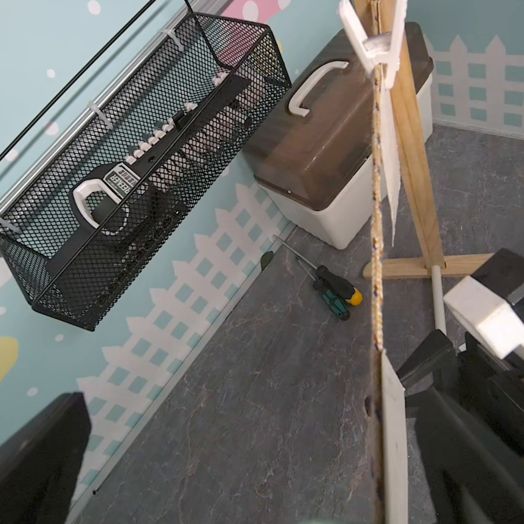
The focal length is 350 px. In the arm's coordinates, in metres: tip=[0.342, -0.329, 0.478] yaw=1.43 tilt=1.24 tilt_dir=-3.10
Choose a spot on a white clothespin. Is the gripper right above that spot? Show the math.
White clothespin: pixel (376, 41)
Going straight down, the gripper lands at: (432, 514)
Gap right in the image ≈ 0.072 m (measured parallel to the ground, though from here the point appears left of the landing spot)
Gap up in the image ≈ 0.168 m
Image right, in the arm's axes = (cos(yaw), sin(yaw)) = (cos(1.43), sin(1.43)) = (0.140, 0.990)
Image up, in the arm's axes = (-sin(yaw), cos(yaw)) = (-0.990, 0.140)
Move = gap right × image right + gap up × image up = 0.072 × (0.140, 0.990) + 0.168 × (-0.990, 0.140) = (-0.156, 0.095) m
Target = tip + move = (0.342, -0.329) + (-0.156, 0.095) = (0.186, -0.234) m
Distance to move = √((-0.156)² + 0.095²) = 0.183 m
Lined up (within 0.02 m)? 0.183 ≥ 0.02, so no
